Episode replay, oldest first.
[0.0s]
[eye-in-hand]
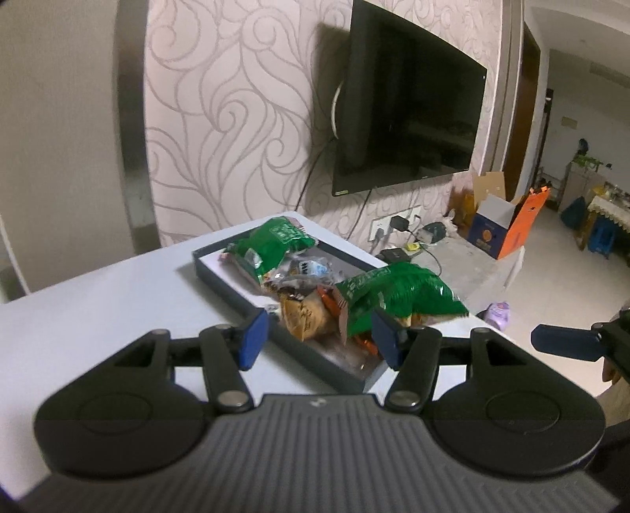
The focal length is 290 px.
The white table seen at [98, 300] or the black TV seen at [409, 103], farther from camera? That would be the black TV.
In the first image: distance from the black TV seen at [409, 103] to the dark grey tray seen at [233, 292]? 756 mm
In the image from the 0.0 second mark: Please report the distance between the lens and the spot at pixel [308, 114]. Depth: 683 mm.
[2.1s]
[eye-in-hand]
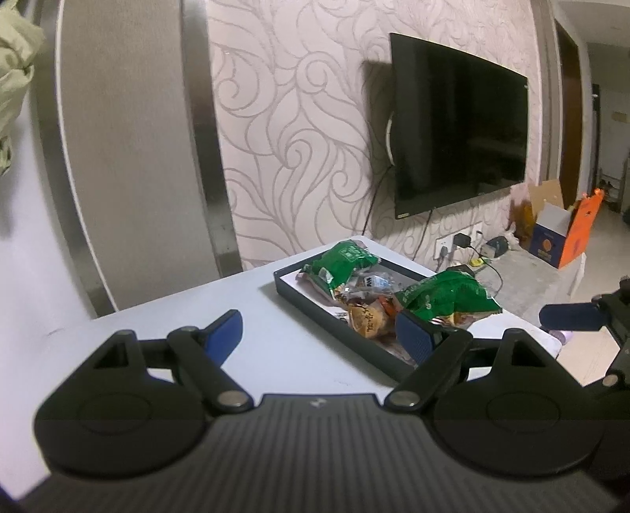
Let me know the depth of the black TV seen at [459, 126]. Around 807 mm.
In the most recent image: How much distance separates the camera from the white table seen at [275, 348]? The camera is 383 mm from the white table seen at [275, 348].
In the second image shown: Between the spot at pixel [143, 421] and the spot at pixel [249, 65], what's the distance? Roughly 680 mm in a straight line.
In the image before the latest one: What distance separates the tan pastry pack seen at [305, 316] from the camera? Its depth is about 295 mm.
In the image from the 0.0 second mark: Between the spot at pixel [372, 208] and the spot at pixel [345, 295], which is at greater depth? The spot at pixel [372, 208] is further away.
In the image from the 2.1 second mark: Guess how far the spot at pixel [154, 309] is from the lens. 475 mm, roughly.
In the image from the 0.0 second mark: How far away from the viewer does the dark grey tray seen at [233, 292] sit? Depth: 324 mm.
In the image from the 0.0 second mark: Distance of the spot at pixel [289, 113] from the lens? 647 mm or so.
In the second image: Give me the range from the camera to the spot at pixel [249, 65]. About 554 mm from the camera.
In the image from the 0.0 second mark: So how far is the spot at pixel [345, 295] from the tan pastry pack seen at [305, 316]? Close to 52 mm.
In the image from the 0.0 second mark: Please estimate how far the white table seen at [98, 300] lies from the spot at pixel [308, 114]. Straight line: 612 mm.
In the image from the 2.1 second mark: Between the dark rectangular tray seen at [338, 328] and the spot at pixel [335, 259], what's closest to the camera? It's the dark rectangular tray seen at [338, 328].
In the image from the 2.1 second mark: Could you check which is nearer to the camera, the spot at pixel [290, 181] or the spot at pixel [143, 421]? The spot at pixel [143, 421] is closer.
